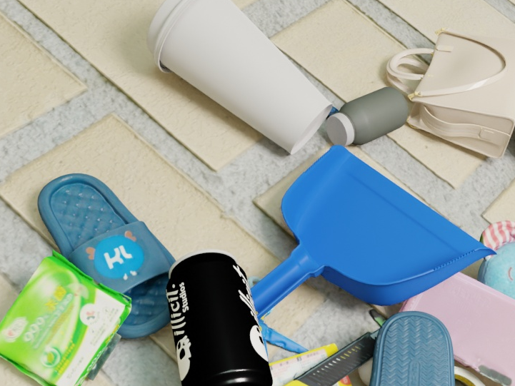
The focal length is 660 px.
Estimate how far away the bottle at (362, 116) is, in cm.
87.2
